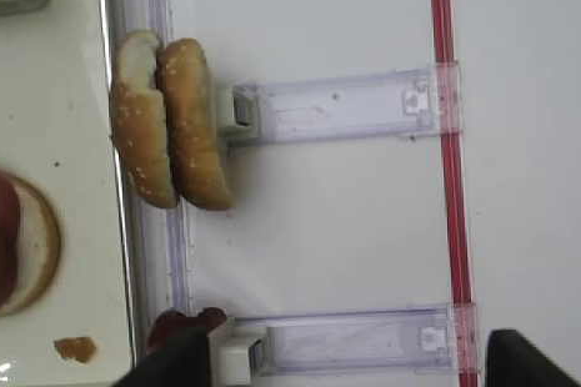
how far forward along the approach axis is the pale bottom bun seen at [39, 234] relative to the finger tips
Roughly 226 millimeters.
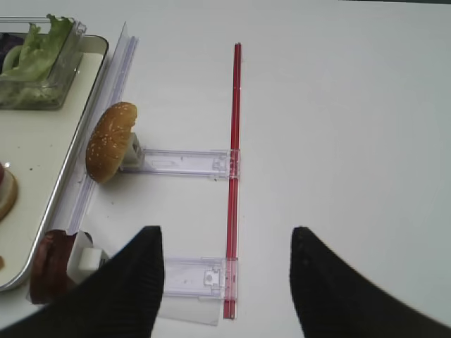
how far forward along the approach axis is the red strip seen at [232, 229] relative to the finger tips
Roughly 211 millimeters.
